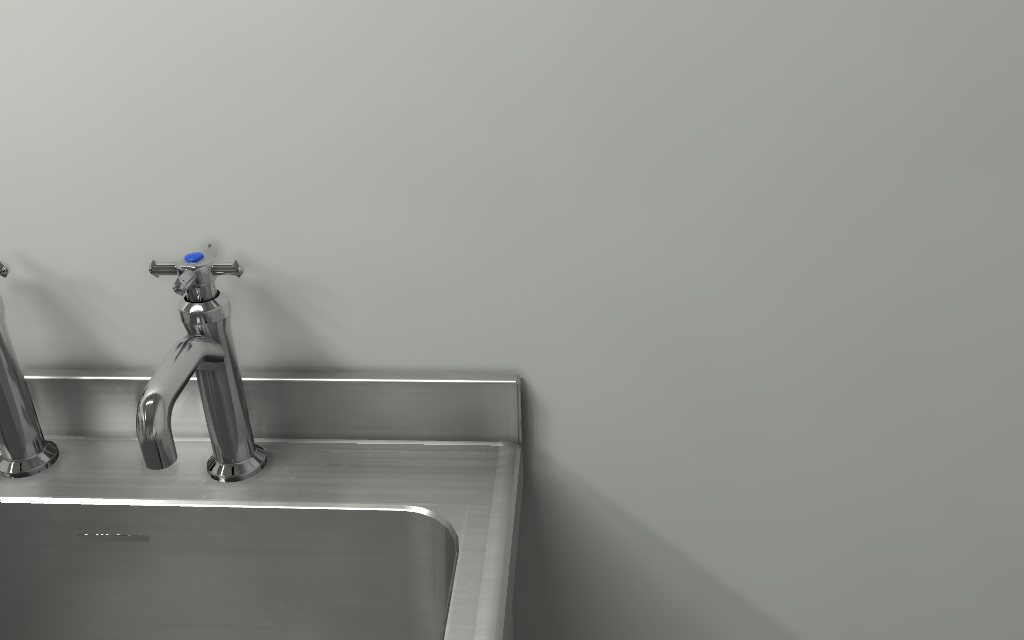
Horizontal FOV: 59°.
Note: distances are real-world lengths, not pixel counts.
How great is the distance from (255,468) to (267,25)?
0.343 m

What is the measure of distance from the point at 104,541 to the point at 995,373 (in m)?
0.724

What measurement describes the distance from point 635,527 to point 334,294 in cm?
33.9

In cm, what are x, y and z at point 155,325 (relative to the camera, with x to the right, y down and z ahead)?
(-29.5, 0.5, 74.7)

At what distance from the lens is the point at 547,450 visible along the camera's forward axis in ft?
2.555

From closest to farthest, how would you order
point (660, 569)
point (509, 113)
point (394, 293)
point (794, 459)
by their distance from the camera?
point (509, 113), point (394, 293), point (794, 459), point (660, 569)

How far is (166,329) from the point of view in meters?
0.748

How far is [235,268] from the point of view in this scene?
656 millimetres

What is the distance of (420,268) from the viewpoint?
0.706 metres

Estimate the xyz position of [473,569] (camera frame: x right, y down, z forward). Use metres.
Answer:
(-0.027, 0.174, 0.628)

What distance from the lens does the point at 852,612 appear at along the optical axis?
84.1 centimetres

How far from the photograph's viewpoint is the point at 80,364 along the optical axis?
77.0 cm

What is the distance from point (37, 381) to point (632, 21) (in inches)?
22.31

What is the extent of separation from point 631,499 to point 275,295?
13.89 inches

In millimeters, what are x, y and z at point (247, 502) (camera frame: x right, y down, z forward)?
(-206, 142, 702)

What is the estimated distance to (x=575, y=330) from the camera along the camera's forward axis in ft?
2.371

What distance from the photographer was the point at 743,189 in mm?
660

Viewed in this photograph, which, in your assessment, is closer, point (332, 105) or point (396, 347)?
point (332, 105)

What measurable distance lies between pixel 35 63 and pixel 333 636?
0.500 m

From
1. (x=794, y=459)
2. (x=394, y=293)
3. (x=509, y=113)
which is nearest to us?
(x=509, y=113)

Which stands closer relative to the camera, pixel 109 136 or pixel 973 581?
pixel 109 136

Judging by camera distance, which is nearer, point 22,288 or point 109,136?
point 109,136

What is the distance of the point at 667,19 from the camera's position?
608 mm
